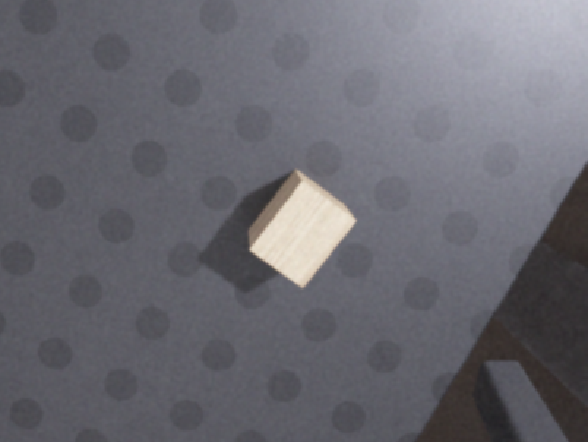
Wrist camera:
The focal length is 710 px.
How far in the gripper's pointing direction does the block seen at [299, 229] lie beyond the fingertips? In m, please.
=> 0.185
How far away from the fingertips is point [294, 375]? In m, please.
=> 0.271
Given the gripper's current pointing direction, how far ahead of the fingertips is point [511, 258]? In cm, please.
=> 21.1
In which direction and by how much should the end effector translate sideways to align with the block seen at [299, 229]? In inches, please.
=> right: 1.5
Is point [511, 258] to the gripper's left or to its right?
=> right
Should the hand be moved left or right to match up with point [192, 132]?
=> left
